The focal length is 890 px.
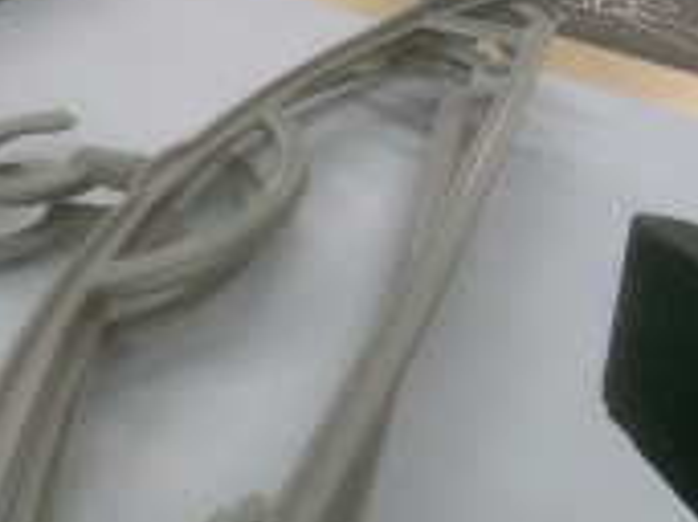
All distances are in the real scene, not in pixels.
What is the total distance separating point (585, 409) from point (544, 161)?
0.14m

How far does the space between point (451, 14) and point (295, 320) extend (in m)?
0.20

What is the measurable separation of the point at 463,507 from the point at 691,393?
16.2 centimetres

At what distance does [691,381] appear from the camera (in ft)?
0.31

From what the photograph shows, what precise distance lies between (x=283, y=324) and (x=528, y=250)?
3.96 inches

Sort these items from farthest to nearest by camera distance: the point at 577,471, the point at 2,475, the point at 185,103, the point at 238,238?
1. the point at 185,103
2. the point at 238,238
3. the point at 577,471
4. the point at 2,475

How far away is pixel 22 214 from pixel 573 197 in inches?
8.51

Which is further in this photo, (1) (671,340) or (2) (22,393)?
(2) (22,393)

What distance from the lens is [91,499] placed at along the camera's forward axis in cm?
23.2

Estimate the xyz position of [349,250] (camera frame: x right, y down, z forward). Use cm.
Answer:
(-0.1, -0.4, 32.9)

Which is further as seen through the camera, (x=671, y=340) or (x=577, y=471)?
(x=577, y=471)

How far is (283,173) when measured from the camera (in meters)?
0.32

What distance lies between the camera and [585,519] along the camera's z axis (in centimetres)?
24.9

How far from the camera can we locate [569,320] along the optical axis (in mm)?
311

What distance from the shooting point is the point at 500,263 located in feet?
1.09

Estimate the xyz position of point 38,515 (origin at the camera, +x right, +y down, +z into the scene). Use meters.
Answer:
(-0.078, 0.064, 0.218)

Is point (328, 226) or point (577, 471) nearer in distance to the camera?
point (577, 471)

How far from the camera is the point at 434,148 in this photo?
0.35 metres

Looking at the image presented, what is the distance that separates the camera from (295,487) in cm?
20.2

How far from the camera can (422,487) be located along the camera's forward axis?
0.823 feet

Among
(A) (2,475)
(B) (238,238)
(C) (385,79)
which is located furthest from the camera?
(C) (385,79)

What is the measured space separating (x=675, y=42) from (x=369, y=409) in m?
2.06

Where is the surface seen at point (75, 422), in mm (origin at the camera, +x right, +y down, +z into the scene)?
(-79, 47, 250)
